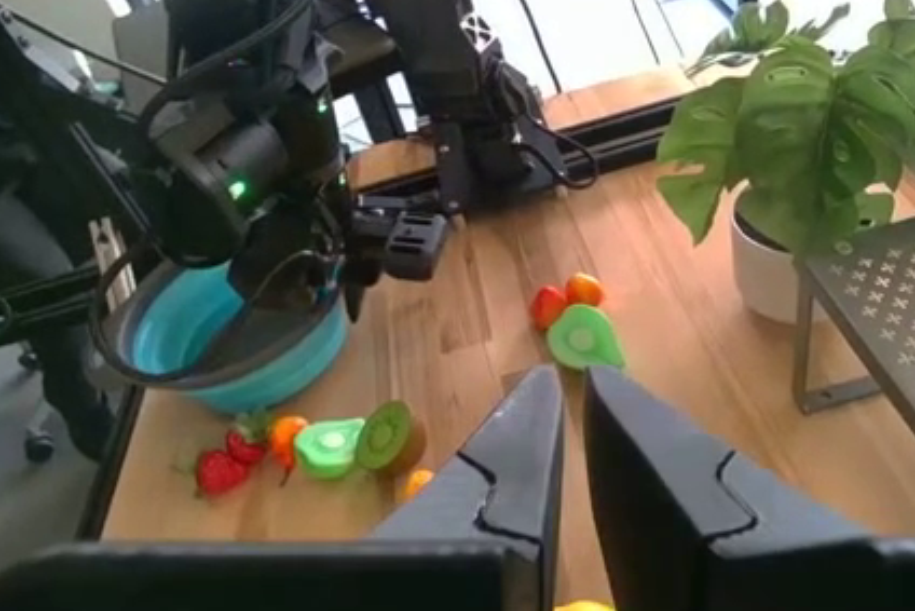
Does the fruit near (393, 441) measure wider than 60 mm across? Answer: no
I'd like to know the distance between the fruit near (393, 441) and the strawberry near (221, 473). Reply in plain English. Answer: I'd say 140 mm.
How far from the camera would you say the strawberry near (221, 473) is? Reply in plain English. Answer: Roughly 508 mm from the viewpoint.
